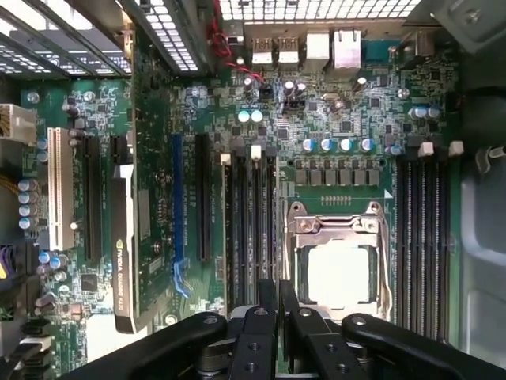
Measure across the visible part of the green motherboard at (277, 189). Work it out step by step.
True span ≈ 26.3 cm
Endpoints: (99, 204), (458, 174)
Span in the image = √((458 - 99)² + (204 - 174)²) = 360 px
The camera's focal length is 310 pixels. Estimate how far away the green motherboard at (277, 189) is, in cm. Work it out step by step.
Depth = focal length × true span / span in the image = 310 × 26.3 / 360 = 22.6 cm
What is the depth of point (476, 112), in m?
0.206
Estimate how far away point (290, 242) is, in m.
0.224
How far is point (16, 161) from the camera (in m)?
0.223
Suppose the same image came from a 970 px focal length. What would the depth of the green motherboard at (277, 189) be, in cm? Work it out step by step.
Depth = focal length × true span / span in the image = 970 × 26.3 / 360 = 70.9 cm
